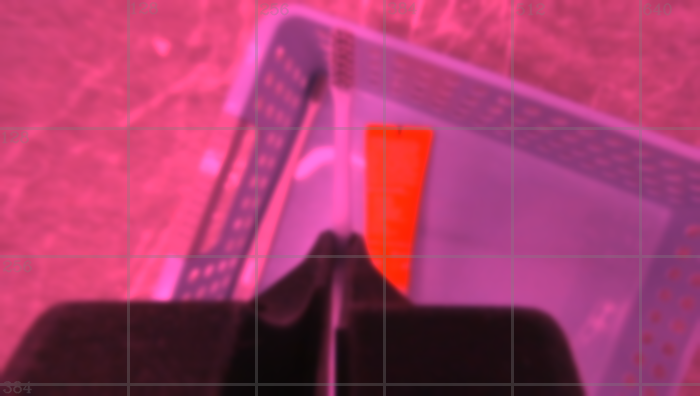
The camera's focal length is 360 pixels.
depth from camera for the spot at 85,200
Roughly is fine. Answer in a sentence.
The picture puts the spot at 85,200 at a depth of 28 cm.

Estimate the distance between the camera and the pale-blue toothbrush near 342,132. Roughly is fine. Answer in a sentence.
The camera sees the pale-blue toothbrush near 342,132 at a depth of 14 cm.

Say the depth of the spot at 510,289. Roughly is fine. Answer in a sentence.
The camera sees the spot at 510,289 at a depth of 25 cm.

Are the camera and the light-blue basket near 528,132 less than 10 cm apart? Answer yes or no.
No.

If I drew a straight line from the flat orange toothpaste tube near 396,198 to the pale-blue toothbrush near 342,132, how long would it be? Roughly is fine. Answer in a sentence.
A straight line from the flat orange toothpaste tube near 396,198 to the pale-blue toothbrush near 342,132 would be 11 cm long.

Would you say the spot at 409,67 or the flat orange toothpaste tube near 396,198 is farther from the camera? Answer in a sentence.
Between the flat orange toothpaste tube near 396,198 and the spot at 409,67, the one that lies farther from the camera is the flat orange toothpaste tube near 396,198.

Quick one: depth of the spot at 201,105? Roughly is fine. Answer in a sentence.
The depth of the spot at 201,105 is 27 cm.

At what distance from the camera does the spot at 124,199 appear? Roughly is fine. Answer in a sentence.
Looking through the camera, the spot at 124,199 is about 28 cm away.

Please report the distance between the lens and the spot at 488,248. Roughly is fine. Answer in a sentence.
The distance between the lens and the spot at 488,248 is 25 cm.

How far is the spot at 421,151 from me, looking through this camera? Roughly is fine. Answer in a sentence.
The estimated depth of the spot at 421,151 from the camera is 25 cm.

